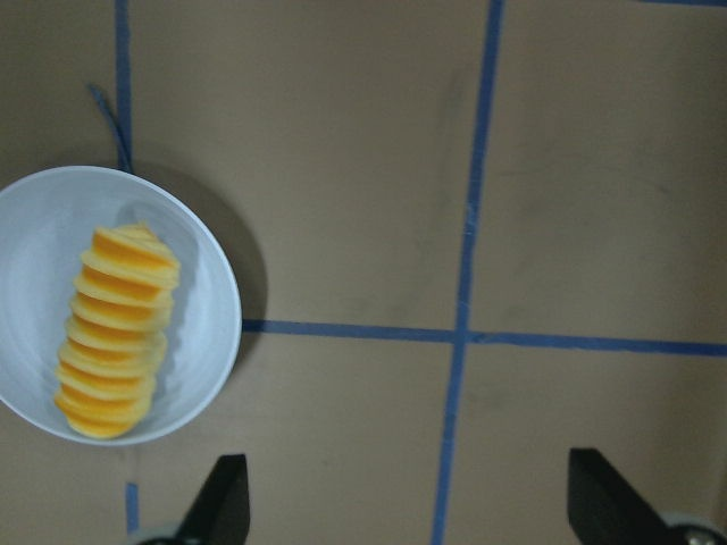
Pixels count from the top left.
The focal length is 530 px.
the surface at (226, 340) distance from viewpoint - 378 mm
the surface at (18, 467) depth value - 420 mm
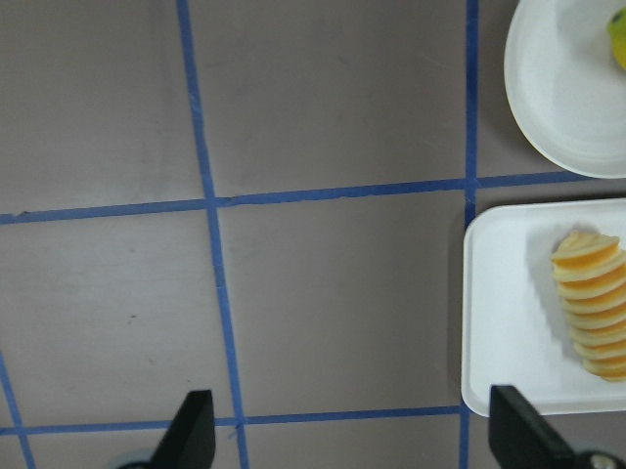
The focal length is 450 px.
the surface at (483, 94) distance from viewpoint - 360 mm
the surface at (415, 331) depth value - 426 mm
